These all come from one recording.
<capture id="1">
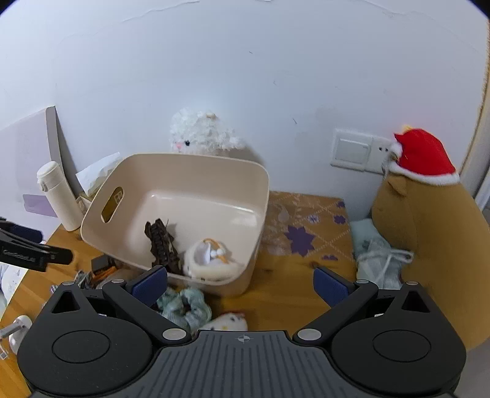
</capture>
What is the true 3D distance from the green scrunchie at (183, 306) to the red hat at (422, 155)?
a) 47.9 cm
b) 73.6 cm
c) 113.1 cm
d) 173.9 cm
a) 47.9 cm
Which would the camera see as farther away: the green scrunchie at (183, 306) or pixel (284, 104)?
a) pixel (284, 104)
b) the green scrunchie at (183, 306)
a) pixel (284, 104)
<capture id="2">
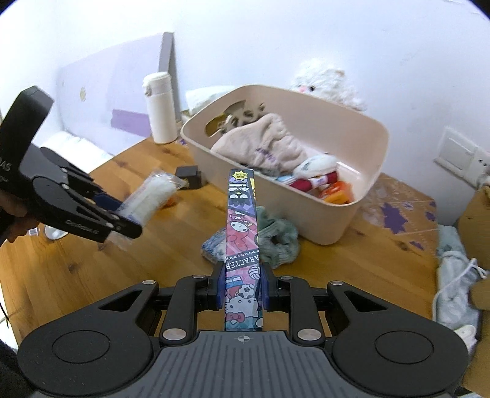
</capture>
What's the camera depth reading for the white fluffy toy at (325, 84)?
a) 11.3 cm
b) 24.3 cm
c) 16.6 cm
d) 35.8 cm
d) 35.8 cm
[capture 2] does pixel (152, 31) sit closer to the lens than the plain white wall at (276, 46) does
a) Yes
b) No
b) No
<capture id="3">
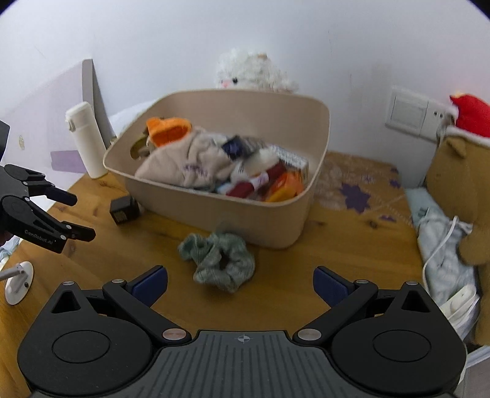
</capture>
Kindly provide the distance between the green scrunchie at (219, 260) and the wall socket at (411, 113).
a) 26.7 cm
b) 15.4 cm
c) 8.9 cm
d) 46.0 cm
d) 46.0 cm
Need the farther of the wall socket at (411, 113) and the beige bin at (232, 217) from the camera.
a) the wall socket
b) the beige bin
a) the wall socket
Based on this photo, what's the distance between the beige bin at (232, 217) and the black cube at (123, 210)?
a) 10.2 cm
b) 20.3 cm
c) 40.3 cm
b) 20.3 cm
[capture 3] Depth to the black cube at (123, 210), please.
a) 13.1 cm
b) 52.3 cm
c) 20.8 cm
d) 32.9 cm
d) 32.9 cm
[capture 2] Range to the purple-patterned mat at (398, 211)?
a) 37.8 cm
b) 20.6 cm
a) 37.8 cm
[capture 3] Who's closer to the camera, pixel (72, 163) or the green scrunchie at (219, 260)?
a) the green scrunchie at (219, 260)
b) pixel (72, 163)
a) the green scrunchie at (219, 260)
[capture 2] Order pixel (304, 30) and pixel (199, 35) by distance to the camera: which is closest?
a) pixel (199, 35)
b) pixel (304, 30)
b) pixel (304, 30)
